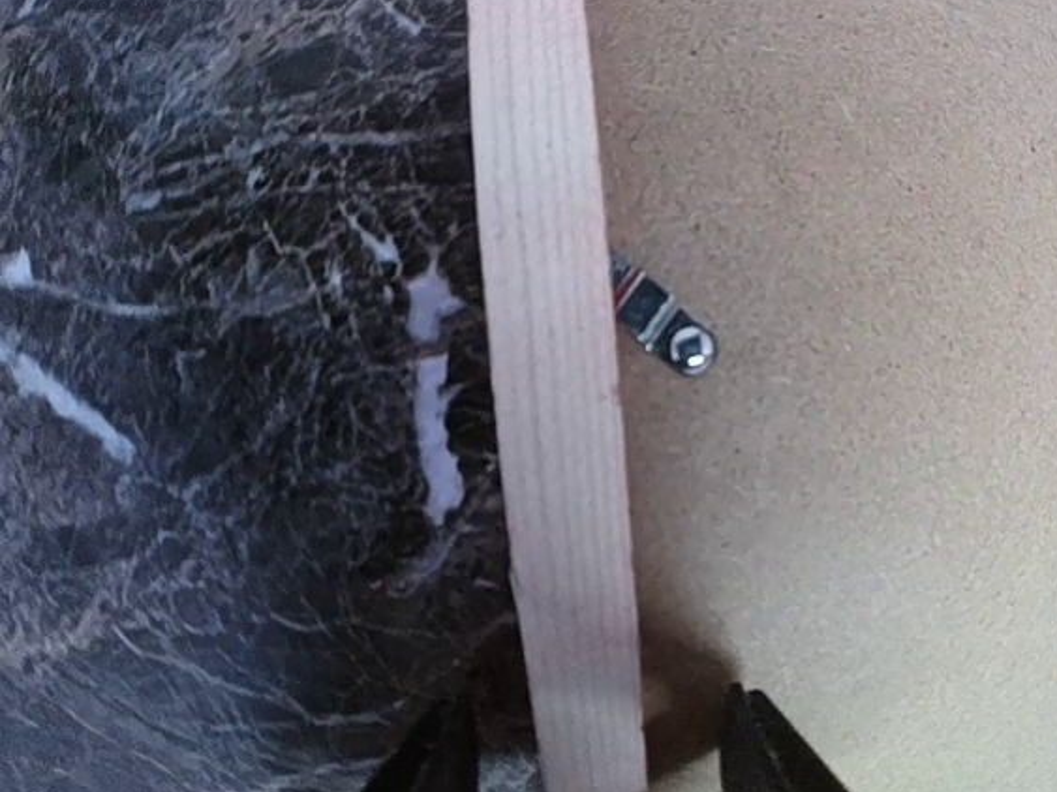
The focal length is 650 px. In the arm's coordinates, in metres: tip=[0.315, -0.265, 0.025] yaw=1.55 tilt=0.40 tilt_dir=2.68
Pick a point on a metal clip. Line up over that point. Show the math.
Metal clip: pixel (661, 325)
Spot straight below the gripper: (600, 724)
Offset right in the image ≈ 0.011 m
Offset up in the image ≈ 0.062 m
Image right, in the arm's axes = (cos(yaw), sin(yaw)) = (cos(1.55), sin(1.55)) = (0.021, 1.000)
Image up, in the arm's axes = (-sin(yaw), cos(yaw)) = (-1.000, 0.021)
Move = offset right × image right + offset up × image up = 0.011 × (0.021, 1.000) + 0.062 × (-1.000, 0.021) = (-0.062, 0.012) m
Goal = tip + move = (0.315, -0.265) + (-0.062, 0.012) = (0.253, -0.253) m
Distance to move = √((-0.062)² + 0.012²) = 0.063 m
Lined up already (within 0.02 m)? 0.063 ≥ 0.02, so no
